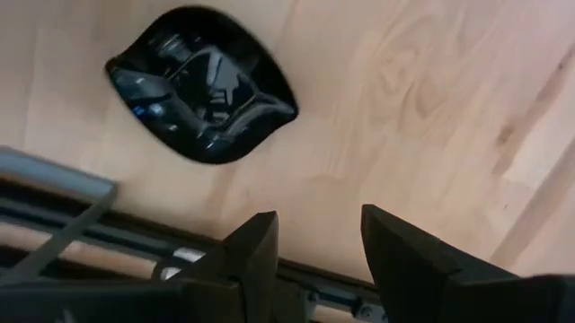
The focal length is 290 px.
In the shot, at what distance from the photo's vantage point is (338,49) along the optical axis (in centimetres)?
18.8

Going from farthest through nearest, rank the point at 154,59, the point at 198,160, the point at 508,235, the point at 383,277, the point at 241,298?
the point at 508,235 > the point at 198,160 > the point at 154,59 > the point at 383,277 > the point at 241,298

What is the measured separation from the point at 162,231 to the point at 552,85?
30.1 cm

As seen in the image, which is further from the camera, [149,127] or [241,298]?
[149,127]

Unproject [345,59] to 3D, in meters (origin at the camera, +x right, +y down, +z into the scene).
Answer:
(0.036, -0.069, 0.190)

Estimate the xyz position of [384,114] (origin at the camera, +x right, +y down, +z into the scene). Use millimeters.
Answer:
(67, -35, 205)

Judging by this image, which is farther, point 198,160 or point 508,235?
point 508,235

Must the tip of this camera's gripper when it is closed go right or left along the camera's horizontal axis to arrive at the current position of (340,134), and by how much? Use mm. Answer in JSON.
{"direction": "right", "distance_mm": 26}

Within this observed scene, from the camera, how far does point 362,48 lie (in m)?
0.188

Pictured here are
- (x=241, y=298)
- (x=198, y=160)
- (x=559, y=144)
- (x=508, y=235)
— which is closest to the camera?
(x=241, y=298)

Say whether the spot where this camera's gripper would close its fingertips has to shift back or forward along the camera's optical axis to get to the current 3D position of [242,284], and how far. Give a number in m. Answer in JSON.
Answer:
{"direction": "back", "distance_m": 0.049}

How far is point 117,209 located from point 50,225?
40 mm

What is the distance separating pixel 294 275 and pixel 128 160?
0.482 feet

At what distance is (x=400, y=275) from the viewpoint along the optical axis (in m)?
0.076

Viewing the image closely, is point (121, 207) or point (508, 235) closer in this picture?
point (121, 207)

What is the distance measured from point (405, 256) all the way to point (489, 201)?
0.211 m

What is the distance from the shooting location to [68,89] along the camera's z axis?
183mm

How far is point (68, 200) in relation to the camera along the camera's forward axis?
0.667 feet

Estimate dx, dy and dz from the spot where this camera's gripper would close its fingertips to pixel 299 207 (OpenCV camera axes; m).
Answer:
(-0.003, 0.014, 0.114)

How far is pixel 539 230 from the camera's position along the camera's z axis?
0.249 m

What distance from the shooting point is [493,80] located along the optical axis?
202 mm

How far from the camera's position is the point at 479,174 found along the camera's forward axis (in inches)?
8.91

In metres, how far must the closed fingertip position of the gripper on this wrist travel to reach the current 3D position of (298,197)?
0.111

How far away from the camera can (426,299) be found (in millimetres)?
64

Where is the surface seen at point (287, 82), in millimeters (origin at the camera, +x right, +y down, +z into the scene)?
(-1, -53, 189)

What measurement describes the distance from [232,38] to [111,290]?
165 millimetres

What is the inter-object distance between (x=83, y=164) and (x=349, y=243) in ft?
0.679
